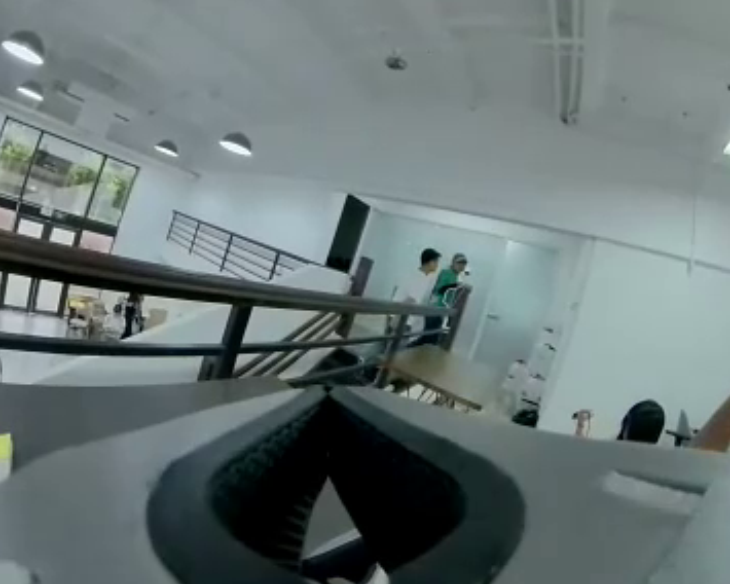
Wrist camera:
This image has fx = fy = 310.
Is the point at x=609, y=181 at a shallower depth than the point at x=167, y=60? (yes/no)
yes
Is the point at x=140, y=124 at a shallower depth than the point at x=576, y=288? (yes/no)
no
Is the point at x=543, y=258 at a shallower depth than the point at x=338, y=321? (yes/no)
no
